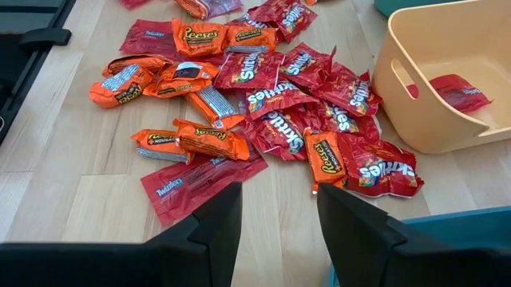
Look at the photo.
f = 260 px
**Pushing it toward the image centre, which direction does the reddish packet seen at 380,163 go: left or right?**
left

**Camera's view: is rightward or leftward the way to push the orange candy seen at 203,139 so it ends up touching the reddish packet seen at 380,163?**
rightward

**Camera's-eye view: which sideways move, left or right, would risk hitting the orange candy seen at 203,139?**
left

